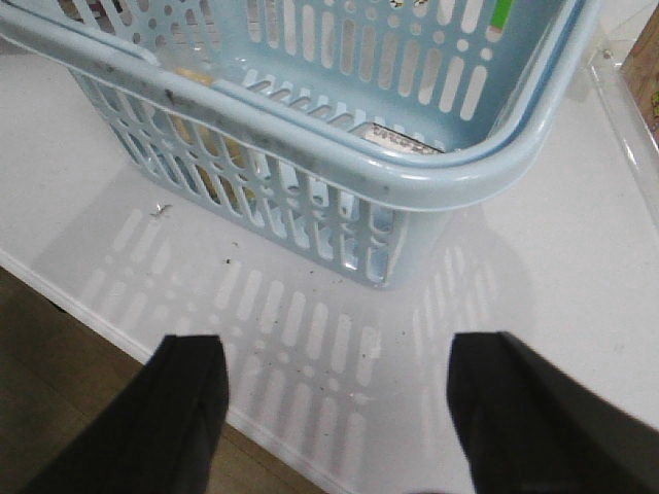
How far apart, point to point, are the basket at (431, 174) and the spot at pixel (21, 117), in inches?
16.8

Depth-wise, the basket at (431, 174) or the spot at pixel (562, 217): which comes first?
basket at (431, 174)

What distance separates the spot at pixel (21, 117) from the camera, in inches?
18.5

Let me know the depth of the spot at pixel (486, 291). (in inches)
14.9

